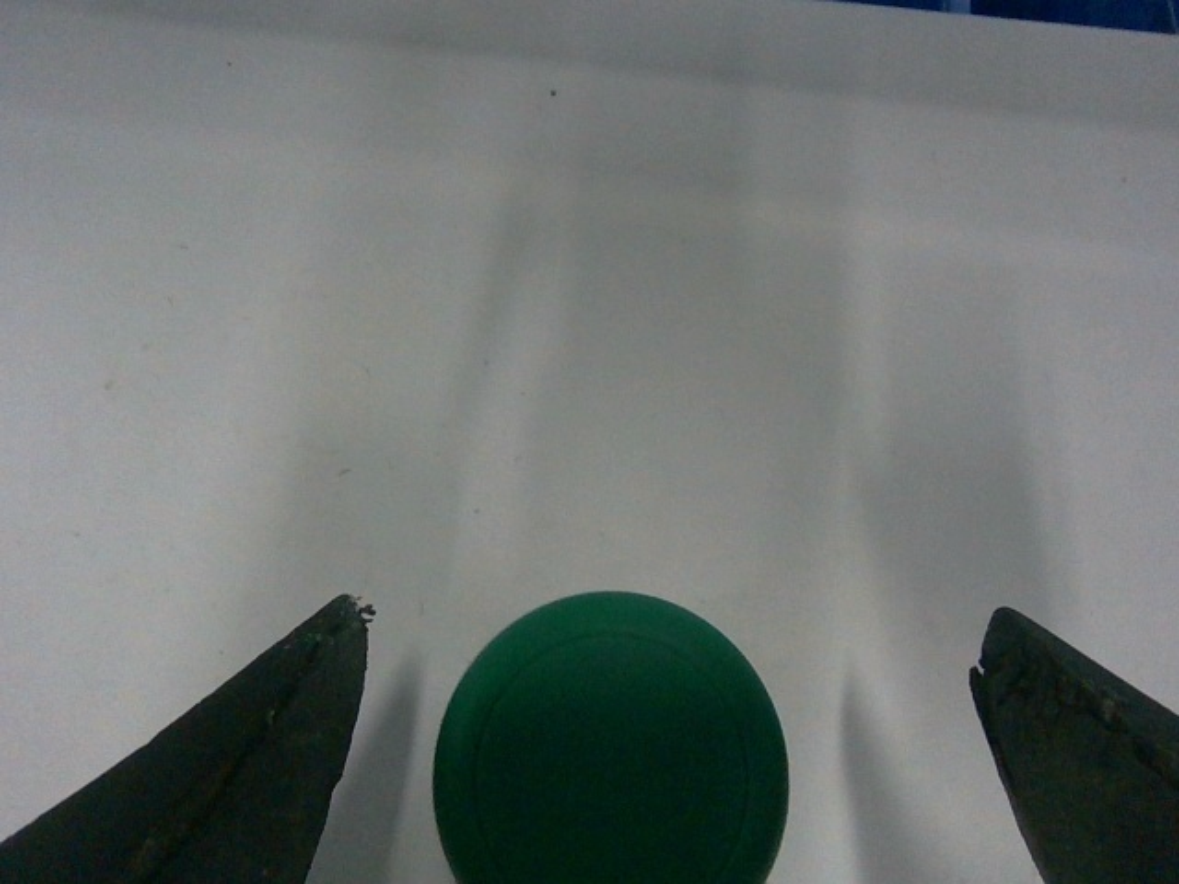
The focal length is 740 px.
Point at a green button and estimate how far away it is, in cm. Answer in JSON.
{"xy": [612, 754], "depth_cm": 8.6}
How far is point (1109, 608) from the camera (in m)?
0.16
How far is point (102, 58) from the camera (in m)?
0.21
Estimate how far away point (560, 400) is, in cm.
17.4
